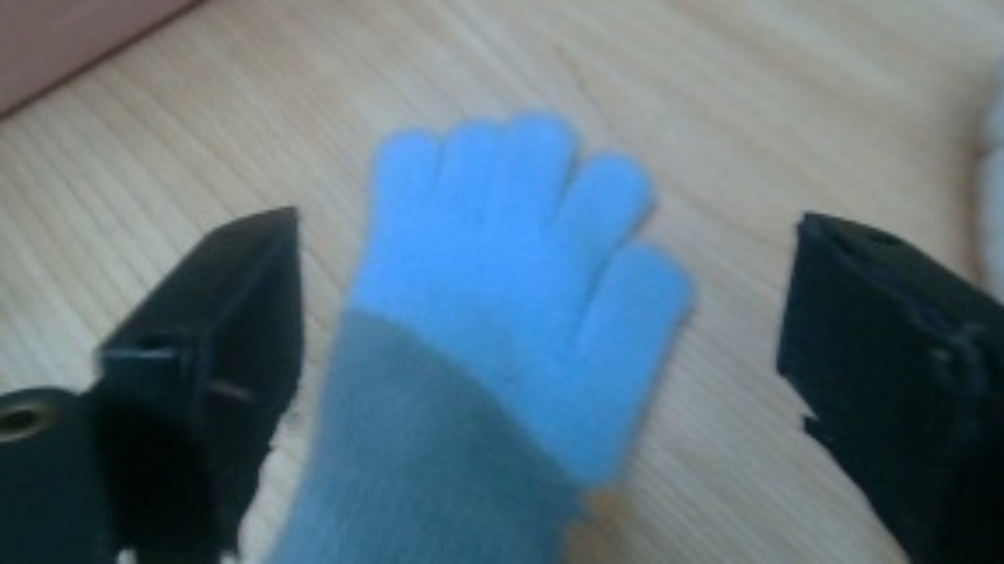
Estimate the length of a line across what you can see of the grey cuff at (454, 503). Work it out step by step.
Actual span ≈ 5.5 cm
Edges: (314, 457), (560, 538)
Apparent span = √((560 - 314)² + (538 - 457)²) = 259 px
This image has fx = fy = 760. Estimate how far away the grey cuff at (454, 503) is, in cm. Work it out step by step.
Depth = focal length · actual span / apparent span = 760 · 5.5 / 259 = 16.1 cm
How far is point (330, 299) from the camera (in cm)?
19.4
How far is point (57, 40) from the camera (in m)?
0.22
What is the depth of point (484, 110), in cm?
22.3
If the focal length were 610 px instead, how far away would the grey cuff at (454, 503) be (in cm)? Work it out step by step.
Depth = focal length · actual span / apparent span = 610 · 5.5 / 259 = 13.0 cm
